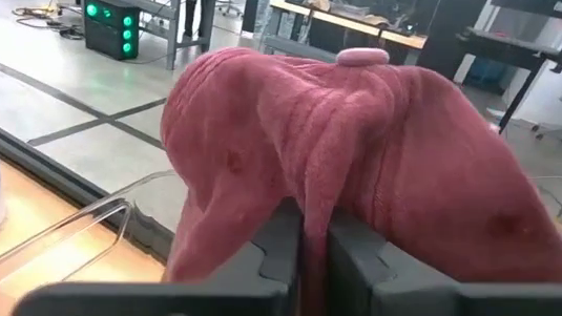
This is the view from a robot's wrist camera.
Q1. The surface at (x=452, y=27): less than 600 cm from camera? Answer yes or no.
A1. Yes.

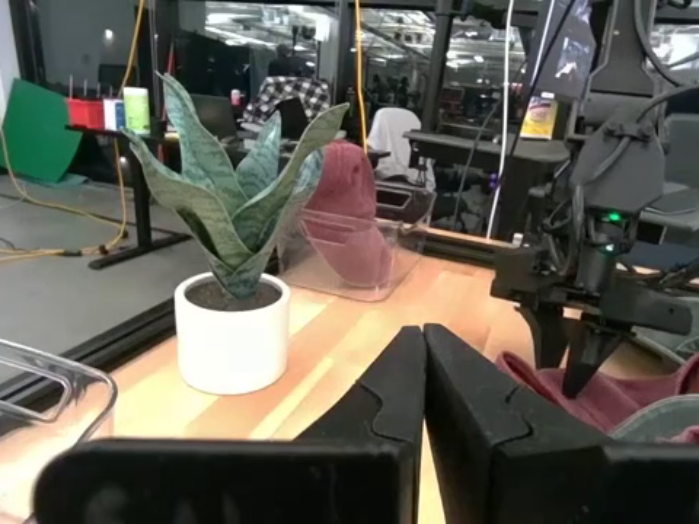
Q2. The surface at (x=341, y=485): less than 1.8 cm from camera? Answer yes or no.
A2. No.

